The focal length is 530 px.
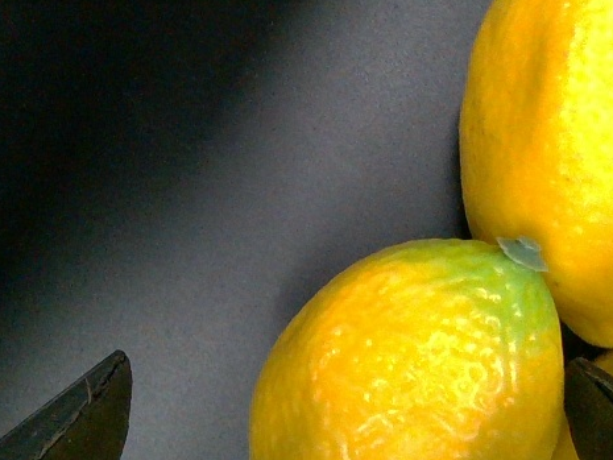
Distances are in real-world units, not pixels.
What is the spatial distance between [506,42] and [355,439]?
76 millimetres

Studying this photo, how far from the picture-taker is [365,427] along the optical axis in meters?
0.085

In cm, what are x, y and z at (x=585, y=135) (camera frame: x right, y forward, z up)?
(4.5, 8.6, 1.5)

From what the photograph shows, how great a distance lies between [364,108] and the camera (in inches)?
5.71

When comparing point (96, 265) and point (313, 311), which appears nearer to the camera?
point (313, 311)

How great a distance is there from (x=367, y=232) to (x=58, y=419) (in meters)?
0.090

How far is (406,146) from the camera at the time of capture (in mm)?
143

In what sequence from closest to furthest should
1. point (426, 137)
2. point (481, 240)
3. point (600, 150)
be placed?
point (600, 150), point (481, 240), point (426, 137)

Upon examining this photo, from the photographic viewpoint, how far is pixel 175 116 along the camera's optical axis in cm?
15.1

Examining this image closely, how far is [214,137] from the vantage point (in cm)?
15.0

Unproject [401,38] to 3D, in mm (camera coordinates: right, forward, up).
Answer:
(26, 145, 52)

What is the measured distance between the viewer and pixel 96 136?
0.505ft

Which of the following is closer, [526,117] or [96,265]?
[526,117]

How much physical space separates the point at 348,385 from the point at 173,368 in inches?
3.02

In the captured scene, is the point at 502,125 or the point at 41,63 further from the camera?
the point at 41,63

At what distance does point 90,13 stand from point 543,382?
6.05 inches

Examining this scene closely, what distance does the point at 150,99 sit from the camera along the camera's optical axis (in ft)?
0.501

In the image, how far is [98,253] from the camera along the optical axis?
0.497 feet

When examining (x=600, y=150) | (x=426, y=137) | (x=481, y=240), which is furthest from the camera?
(x=426, y=137)

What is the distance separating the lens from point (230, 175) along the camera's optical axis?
0.487ft

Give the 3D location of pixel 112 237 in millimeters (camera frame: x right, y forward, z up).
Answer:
(-56, 151, -2)

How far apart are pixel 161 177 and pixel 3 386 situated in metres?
0.079
